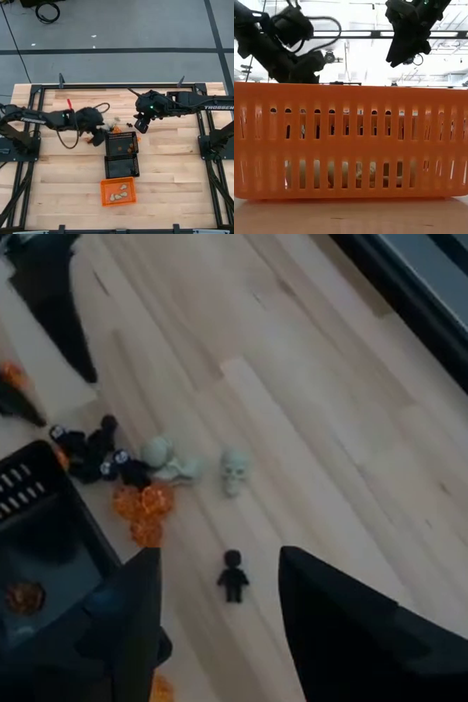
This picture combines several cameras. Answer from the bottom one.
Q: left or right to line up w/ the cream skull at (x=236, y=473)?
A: right
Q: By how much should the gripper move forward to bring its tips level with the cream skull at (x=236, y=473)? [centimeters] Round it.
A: about 21cm
